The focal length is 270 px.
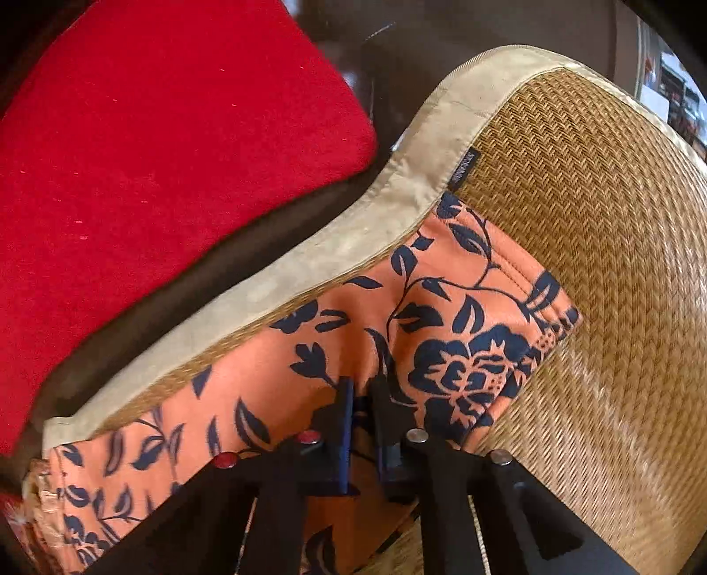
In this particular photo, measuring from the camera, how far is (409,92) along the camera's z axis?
0.19 meters

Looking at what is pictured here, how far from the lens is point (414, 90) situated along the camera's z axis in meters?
0.19

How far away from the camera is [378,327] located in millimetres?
137

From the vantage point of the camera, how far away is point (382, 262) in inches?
5.97

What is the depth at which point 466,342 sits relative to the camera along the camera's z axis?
125 millimetres

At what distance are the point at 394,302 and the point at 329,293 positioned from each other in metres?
0.04

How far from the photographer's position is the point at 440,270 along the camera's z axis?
0.477 feet

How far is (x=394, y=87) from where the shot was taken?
19.1cm

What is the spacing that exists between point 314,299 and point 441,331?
0.07 m

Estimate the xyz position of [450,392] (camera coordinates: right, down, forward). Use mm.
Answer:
(43, 38, 117)

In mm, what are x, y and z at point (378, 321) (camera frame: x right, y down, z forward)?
(11, 6, 138)

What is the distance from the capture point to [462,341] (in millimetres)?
126

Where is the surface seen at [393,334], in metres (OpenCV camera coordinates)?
(0.019, 0.012, 0.136)

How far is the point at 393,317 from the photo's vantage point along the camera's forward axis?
0.14 metres
